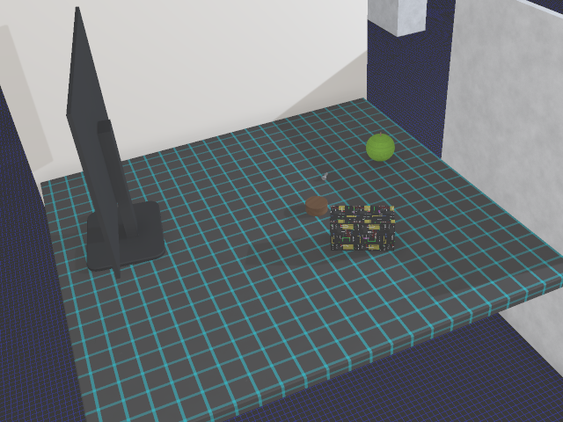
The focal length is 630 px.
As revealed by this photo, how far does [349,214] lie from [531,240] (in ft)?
1.27

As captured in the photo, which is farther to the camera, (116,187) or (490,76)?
(490,76)

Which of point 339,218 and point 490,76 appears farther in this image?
point 490,76

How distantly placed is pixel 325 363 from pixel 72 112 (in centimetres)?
59.5

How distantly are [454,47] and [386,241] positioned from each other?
0.92 meters

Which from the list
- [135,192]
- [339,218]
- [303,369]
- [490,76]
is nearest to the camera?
[303,369]

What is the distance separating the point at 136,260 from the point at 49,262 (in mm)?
1359

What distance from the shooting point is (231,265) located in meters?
1.33

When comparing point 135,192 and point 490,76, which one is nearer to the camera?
point 135,192

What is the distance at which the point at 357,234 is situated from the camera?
130.8cm

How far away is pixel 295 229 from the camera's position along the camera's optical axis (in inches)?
55.55

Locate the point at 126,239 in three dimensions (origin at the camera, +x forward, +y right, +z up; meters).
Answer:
(1.408, -0.349, -0.064)

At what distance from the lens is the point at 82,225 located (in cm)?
148.1

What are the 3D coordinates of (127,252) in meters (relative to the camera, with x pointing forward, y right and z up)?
(1.369, -0.335, -0.091)

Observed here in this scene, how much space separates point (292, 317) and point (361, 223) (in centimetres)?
24.8

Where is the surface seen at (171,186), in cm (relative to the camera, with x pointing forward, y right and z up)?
(158.8, -27.9, 6.1)

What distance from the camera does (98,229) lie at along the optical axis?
1.45 metres

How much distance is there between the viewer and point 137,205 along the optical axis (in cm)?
151.4

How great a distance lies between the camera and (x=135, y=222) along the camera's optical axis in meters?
1.42

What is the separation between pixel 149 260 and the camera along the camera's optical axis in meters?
1.36

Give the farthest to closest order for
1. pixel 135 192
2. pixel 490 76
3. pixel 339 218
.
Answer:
pixel 490 76 → pixel 135 192 → pixel 339 218

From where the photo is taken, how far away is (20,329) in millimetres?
2253

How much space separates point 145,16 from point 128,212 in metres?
0.50
